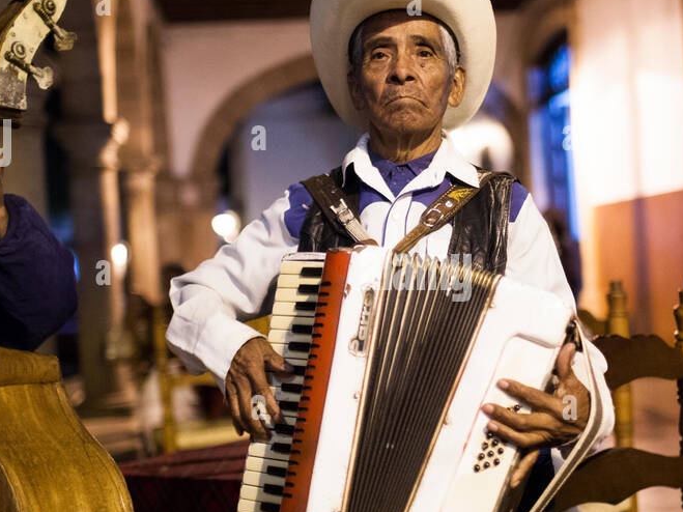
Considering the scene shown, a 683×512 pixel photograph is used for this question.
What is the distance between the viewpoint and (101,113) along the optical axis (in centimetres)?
937

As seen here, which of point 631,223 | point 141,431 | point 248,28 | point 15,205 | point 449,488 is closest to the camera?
point 449,488

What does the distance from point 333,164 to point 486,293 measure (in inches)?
820

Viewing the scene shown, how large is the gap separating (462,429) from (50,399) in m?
0.79

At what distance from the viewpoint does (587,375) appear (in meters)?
1.59

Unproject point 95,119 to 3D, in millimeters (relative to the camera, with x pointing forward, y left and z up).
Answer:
(9427, 2201, 1217)

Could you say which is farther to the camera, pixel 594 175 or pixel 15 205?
pixel 594 175

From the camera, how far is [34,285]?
1931 mm

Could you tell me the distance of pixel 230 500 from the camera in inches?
101

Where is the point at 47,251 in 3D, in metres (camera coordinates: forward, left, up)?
(1.94, 0.55, 0.01)

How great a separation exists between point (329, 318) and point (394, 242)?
0.84 ft

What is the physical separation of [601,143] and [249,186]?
13275mm

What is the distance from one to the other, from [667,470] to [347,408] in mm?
1306

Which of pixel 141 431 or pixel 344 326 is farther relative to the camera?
pixel 141 431

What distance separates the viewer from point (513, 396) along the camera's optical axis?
4.91 ft

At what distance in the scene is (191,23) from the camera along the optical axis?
1481cm

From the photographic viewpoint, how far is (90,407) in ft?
32.6

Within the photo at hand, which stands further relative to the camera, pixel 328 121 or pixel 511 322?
pixel 328 121

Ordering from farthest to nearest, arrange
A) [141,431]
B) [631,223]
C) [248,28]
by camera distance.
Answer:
[248,28], [631,223], [141,431]

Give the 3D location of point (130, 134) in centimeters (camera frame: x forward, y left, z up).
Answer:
(1172, 236, 136)

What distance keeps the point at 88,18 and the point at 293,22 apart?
20.3 feet

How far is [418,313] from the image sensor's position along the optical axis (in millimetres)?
1566

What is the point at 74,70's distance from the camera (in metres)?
9.17
